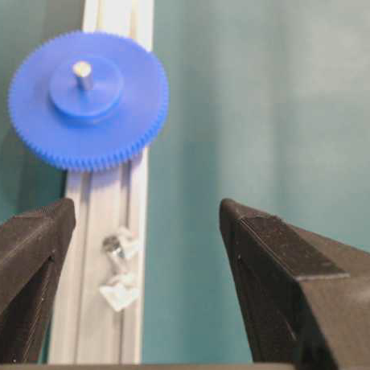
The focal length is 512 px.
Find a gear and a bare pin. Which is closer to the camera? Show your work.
Gear: pixel (42, 121), depth: about 37.2 cm
Bare pin: pixel (112, 245), depth: about 30.8 cm
Compare the depths: 30.8 < 37.2
Closer to the camera: bare pin
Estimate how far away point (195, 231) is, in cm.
38.2
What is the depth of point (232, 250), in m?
0.148
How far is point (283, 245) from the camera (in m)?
0.115
